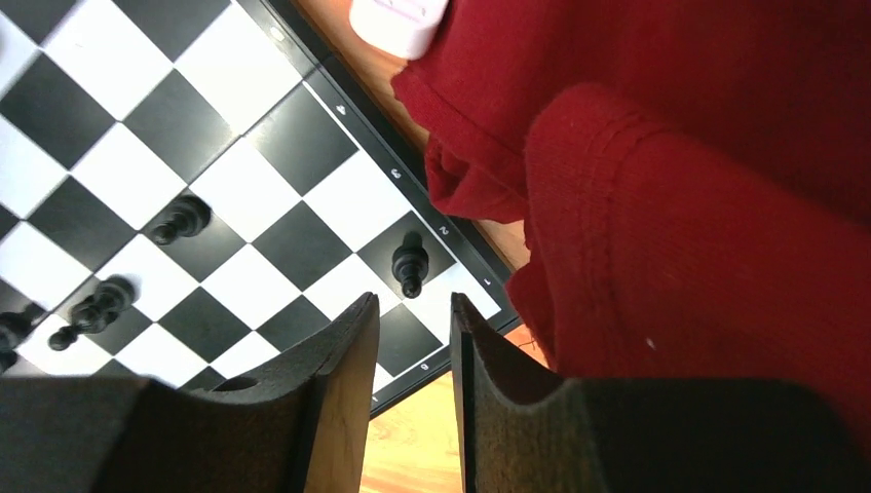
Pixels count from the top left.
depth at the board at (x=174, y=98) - 16 centimeters
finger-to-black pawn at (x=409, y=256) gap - 4 centimeters
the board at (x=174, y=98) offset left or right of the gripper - left by 9 centimeters
